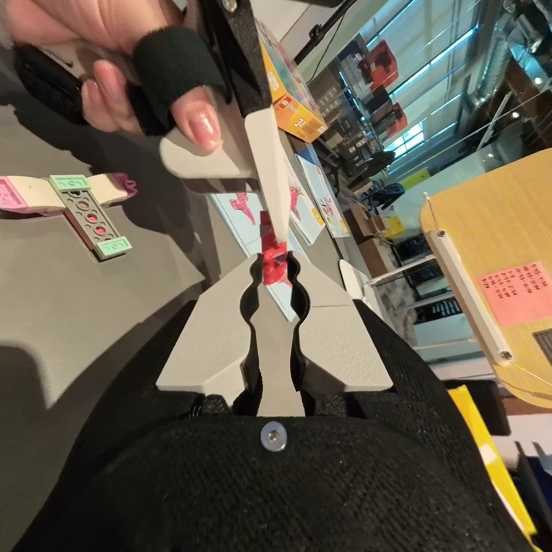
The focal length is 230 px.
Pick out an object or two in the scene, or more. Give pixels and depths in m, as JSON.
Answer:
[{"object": "table", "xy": [74, 298], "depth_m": 0.119}, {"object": "pink-and-grey lego assembly", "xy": [68, 203], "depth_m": 0.126}]

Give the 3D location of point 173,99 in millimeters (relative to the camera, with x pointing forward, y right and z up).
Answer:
(99, -44, 76)

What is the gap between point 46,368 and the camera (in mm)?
102

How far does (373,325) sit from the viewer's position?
8.3 centimetres

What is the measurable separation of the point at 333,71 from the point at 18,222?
4.052 meters

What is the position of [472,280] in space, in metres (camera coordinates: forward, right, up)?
(0.358, 0.304, -0.007)

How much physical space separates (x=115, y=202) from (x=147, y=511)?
0.556ft

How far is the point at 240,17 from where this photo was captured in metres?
0.090

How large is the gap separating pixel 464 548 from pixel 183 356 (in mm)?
71

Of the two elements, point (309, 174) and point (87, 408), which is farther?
point (309, 174)

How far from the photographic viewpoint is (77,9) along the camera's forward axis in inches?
3.67

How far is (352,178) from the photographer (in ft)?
12.364

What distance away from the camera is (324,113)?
3416 millimetres

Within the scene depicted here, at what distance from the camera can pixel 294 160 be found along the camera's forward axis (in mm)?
482

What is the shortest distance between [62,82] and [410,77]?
6.091m

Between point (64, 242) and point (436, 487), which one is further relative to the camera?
point (64, 242)

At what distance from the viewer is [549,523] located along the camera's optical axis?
127.0 cm

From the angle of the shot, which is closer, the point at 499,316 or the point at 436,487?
the point at 436,487
